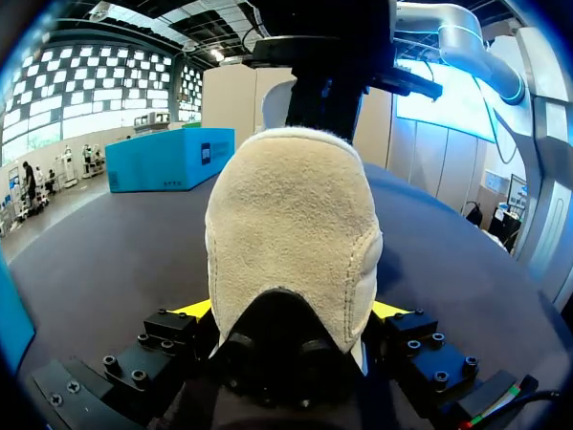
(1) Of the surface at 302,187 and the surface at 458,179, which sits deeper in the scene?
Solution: The surface at 458,179.
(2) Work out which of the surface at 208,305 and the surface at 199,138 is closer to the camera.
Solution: The surface at 208,305.
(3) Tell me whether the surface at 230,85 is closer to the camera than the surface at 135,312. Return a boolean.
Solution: False
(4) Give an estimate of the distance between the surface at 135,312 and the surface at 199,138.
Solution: 42 cm.
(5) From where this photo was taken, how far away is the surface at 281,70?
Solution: 196 cm.
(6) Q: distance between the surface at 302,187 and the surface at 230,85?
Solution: 283 cm.
